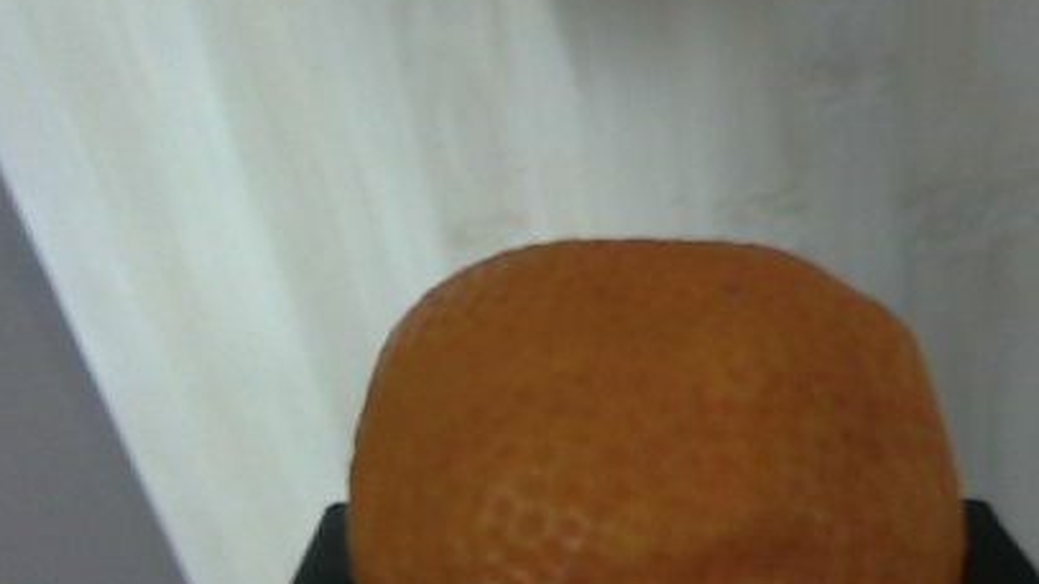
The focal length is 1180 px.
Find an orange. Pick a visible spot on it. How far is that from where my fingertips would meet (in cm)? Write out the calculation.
Where the fingertips would meet: at (647, 556), depth ≈ 16.0 cm
Orange: at (659, 503), depth ≈ 11.5 cm
Forward = object depth − fingertip depth = 11.5 − 16.0 = -4.5 cm
Right of the fingertips ≈ -0.2 cm
Down from the fingertips ≈ -2.1 cm
Total distance = √(forward² + right² + down²) = √((-4.5)² + (-0.2)² + (-2.1)²) = 5.0 cm
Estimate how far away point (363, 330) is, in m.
0.279
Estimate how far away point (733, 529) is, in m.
0.114
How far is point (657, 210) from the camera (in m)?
0.257
